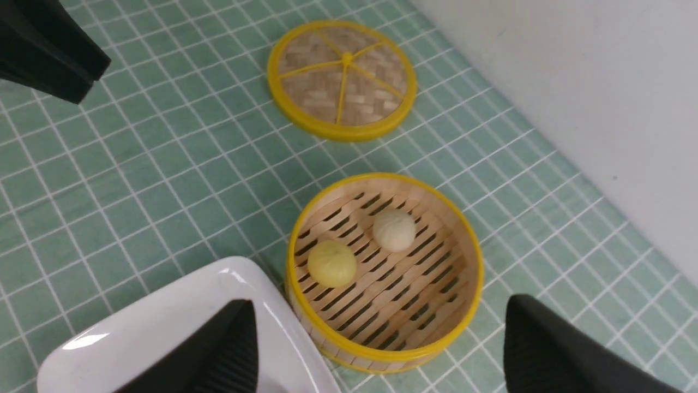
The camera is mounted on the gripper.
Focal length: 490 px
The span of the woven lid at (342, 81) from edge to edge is 22.1 centimetres.
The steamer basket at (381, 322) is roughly 22.9 centimetres across.
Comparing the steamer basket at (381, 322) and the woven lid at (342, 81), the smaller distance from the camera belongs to the steamer basket.
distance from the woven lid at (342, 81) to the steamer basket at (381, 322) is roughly 35.1 centimetres
